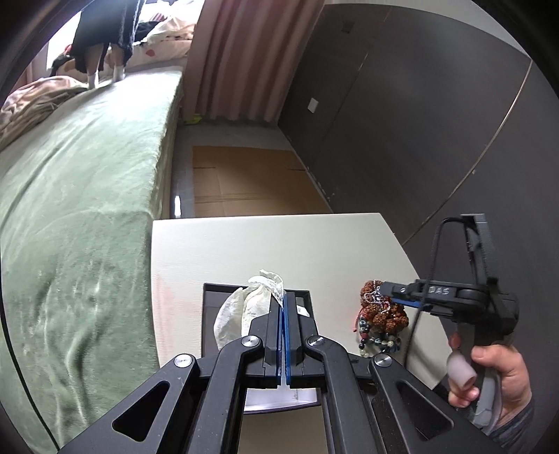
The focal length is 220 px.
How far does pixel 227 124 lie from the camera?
4.667 ft

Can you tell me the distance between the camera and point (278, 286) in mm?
141

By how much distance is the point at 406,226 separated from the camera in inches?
28.35

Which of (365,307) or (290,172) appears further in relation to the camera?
(290,172)

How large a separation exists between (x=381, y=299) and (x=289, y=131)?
4.932 ft

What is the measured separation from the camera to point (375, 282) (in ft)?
0.968

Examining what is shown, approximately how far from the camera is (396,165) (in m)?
0.725

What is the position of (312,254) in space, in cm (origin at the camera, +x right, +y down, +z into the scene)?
(4.7, 1.7, 31.8)

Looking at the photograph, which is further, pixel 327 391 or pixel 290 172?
pixel 290 172

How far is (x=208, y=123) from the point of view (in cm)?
136.0

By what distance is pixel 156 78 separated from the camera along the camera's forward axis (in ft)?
2.343

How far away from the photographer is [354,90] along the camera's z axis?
0.839m

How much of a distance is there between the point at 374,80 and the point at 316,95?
0.488 metres

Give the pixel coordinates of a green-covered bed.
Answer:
(87, 192)

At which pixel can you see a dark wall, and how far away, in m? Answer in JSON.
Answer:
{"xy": [419, 122], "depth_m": 0.583}

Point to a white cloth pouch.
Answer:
(240, 311)

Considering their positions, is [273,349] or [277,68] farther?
[277,68]

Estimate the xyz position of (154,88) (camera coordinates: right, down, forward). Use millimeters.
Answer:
(-529, -644, 608)

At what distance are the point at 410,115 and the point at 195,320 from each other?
0.915 meters

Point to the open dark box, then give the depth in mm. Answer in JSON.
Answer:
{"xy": [216, 297], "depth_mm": 189}

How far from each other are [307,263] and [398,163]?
2.239ft
